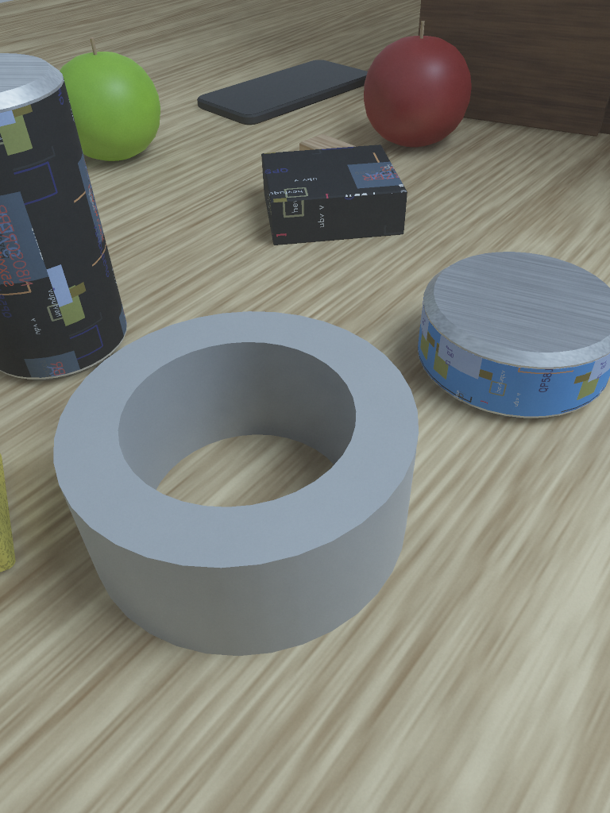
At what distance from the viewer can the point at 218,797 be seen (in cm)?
17.0

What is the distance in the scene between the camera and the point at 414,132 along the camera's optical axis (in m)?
0.46

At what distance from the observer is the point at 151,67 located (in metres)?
0.66

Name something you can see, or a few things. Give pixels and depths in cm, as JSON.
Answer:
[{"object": "phone", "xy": [282, 91], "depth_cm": 56.9}]

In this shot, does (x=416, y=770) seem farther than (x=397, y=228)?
No

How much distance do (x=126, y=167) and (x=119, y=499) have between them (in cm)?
36.4

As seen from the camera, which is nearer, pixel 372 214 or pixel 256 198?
pixel 372 214

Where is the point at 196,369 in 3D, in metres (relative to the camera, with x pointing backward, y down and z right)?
(-0.238, -0.014, -0.040)

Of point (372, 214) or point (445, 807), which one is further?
point (372, 214)

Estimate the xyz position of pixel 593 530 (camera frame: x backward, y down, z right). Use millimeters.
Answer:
(-229, 44, 102)

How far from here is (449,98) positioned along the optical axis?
17.49 inches

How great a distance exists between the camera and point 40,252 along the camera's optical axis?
0.25 m

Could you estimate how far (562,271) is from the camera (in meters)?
0.29

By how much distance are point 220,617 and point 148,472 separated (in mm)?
74

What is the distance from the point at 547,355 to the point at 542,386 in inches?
0.52

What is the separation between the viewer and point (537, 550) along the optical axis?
0.733 feet

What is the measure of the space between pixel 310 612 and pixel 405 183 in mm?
338

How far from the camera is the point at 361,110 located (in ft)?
1.81
